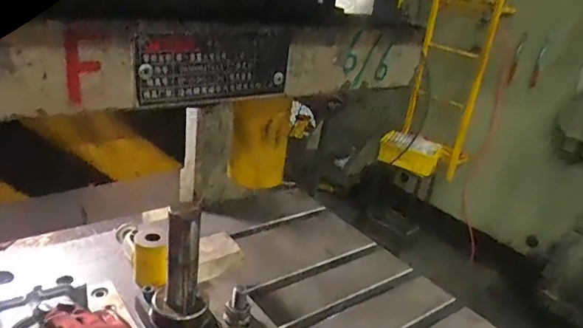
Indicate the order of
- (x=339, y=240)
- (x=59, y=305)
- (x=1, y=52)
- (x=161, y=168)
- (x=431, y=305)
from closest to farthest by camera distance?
(x=1, y=52) → (x=161, y=168) → (x=59, y=305) → (x=431, y=305) → (x=339, y=240)

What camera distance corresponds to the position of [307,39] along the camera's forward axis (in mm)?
302

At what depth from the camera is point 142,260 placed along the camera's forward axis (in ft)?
2.17

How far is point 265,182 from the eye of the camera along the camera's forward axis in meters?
0.41

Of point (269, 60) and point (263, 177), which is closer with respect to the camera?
point (269, 60)

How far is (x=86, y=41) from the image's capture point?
8.82 inches

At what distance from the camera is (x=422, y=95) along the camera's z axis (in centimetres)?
239.9

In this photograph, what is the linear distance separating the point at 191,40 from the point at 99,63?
5.0 centimetres

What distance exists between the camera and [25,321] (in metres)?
0.50

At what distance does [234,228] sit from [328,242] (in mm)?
215

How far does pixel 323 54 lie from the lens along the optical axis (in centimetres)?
31.5

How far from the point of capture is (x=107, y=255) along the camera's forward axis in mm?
884

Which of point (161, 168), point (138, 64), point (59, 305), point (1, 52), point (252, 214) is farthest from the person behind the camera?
point (252, 214)

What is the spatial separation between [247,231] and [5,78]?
2.804 feet

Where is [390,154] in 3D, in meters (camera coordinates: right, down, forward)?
(0.589, -0.059, 2.774)

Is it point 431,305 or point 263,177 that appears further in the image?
point 431,305

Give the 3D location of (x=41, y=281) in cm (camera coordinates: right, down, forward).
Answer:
(-43.9, 20.6, 82.2)

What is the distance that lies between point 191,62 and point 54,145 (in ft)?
0.42

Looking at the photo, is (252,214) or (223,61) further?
(252,214)

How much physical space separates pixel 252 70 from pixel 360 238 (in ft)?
2.81

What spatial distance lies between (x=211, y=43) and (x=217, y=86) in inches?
1.00

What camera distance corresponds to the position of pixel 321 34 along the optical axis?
307 millimetres

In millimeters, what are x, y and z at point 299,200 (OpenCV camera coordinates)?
(22, 97, 1238)
